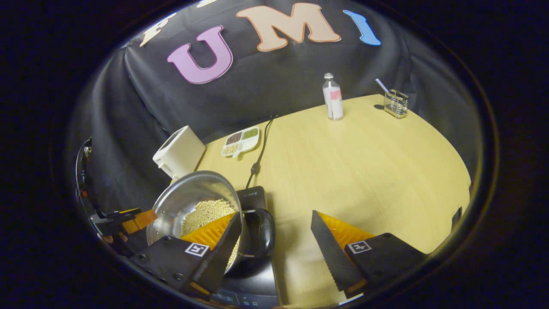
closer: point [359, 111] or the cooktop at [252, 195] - The cooktop at [252, 195]
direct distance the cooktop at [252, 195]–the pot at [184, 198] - 7.1 inches
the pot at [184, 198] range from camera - 10.8 inches
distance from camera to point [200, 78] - 17.3 inches
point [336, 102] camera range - 16.0 inches
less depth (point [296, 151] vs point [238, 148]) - Point [296, 151]
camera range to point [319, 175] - 12.3 inches
